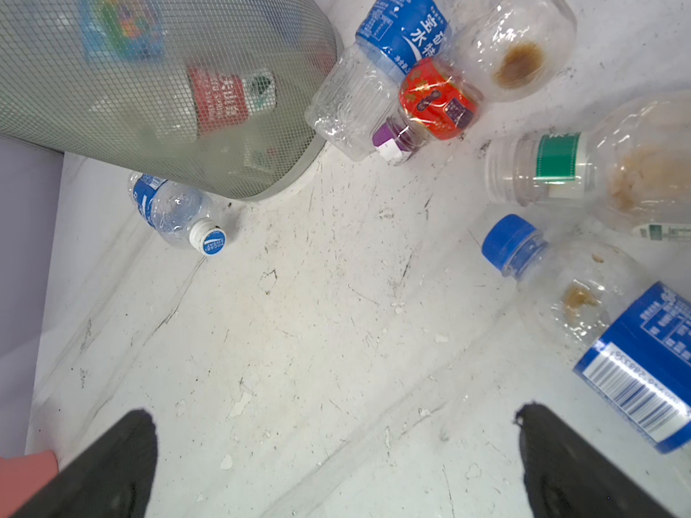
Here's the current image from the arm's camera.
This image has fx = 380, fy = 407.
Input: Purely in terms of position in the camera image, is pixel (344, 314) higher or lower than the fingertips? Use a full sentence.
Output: In the camera image, pixel (344, 314) appears higher than the fingertips.
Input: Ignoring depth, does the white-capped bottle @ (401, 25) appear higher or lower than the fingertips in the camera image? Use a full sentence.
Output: In the camera image, the white-capped bottle @ (401, 25) appears higher than the fingertips.
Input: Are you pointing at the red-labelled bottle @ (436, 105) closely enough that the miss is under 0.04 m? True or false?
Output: False.
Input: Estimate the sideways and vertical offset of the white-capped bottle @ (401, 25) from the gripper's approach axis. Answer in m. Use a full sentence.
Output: To line the gripper up with the white-capped bottle @ (401, 25) in its own frame, it should move 0.053 m to the right and 0.072 m up.
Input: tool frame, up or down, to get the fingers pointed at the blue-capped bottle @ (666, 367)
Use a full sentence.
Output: For pointing at the blue-capped bottle @ (666, 367), the required vertical shift in the end effector's frame is down.
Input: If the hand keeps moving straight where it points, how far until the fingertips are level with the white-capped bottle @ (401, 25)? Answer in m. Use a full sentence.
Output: In the gripper's forward direction, the gap from the tips to the white-capped bottle @ (401, 25) measures 0.237 m.
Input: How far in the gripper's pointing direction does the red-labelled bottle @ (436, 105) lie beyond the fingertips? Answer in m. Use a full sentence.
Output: The remaining forward travel before the fingers are even with the red-labelled bottle @ (436, 105) is 0.198 m.
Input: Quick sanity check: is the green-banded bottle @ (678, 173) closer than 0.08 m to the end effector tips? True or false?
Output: False.
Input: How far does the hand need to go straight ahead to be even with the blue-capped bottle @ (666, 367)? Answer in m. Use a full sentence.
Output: The fingertips would draw level with the blue-capped bottle @ (666, 367) after a forward move of 0.047 m.
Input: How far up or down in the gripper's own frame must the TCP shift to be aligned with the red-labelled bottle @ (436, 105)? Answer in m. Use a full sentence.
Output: The gripper's vertical error to the red-labelled bottle @ (436, 105), expressed in its own frame, is 0.028 m up.
